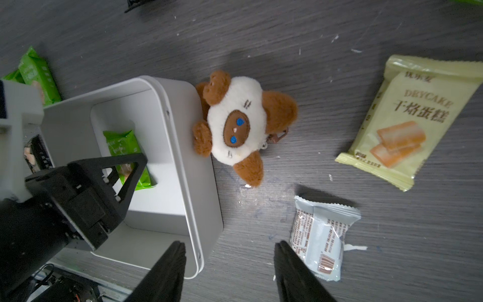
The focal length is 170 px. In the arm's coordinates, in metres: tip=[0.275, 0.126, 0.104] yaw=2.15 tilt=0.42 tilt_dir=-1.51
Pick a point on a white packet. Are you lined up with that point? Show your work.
White packet: pixel (322, 222)
Going straight down, the gripper lands at: (268, 180)
Error right in the picture ≈ 0.055 m
Error up in the picture ≈ -0.024 m
Picture right, in the arm's axes = (cos(yaw), sin(yaw)) = (cos(2.15), sin(2.15)) = (-0.547, 0.837)
Picture up, in the arm's axes = (-sin(yaw), cos(yaw)) = (-0.837, -0.547)
Move = error right × picture right + error up × picture up = 0.055 × (-0.547, 0.837) + (-0.024) × (-0.837, -0.547) = (-0.010, 0.059) m
Target = tip + move = (0.275, 0.126) + (-0.010, 0.059) = (0.265, 0.185) m
Distance to move = √((-0.010)² + 0.059²) = 0.060 m
Lined up (within 0.02 m)? 0.060 ≥ 0.02, so no
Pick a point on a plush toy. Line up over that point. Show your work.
Plush toy: pixel (247, 113)
Going straight down, the gripper lands at: (268, 180)
Error right in the picture ≈ -0.013 m
Error up in the picture ≈ 0.067 m
Picture right, in the arm's axes = (cos(yaw), sin(yaw)) = (cos(2.15), sin(2.15)) = (-0.547, 0.837)
Picture up, in the arm's axes = (-sin(yaw), cos(yaw)) = (-0.837, -0.547)
Move = error right × picture right + error up × picture up = -0.013 × (-0.547, 0.837) + 0.067 × (-0.837, -0.547) = (-0.049, -0.048) m
Target = tip + move = (0.275, 0.126) + (-0.049, -0.048) = (0.226, 0.078) m
Distance to move = √((-0.049)² + (-0.048)²) = 0.069 m
Lined up before the move (within 0.02 m)? 0.069 ≥ 0.02, so no
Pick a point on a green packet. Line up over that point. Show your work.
Green packet: pixel (426, 90)
Going straight down, the gripper lands at: (268, 180)
Error right in the picture ≈ 0.103 m
Error up in the picture ≈ 0.082 m
Picture right, in the arm's axes = (cos(yaw), sin(yaw)) = (cos(2.15), sin(2.15)) = (-0.547, 0.837)
Picture up, in the arm's axes = (-sin(yaw), cos(yaw)) = (-0.837, -0.547)
Move = error right × picture right + error up × picture up = 0.103 × (-0.547, 0.837) + 0.082 × (-0.837, -0.547) = (-0.125, 0.041) m
Target = tip + move = (0.275, 0.126) + (-0.125, 0.041) = (0.150, 0.167) m
Distance to move = √((-0.125)² + 0.041²) = 0.132 m
Lined up before the move (within 0.02 m)? 0.132 ≥ 0.02, so no
